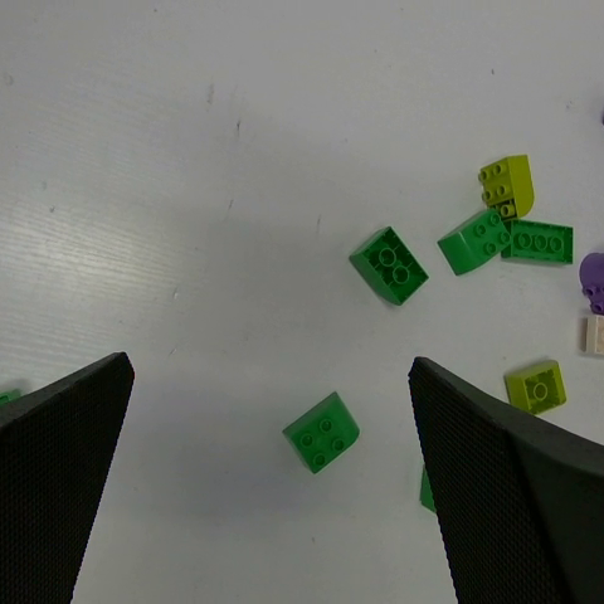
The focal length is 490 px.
From the camera's point of view, which way should the gripper move to get away from the stray green brick at 536,390, right or left?
=> left
To set a sponge in the opposite half of the image from the stray green brick at 536,390, should the robot put it in the right or left half?
=> left
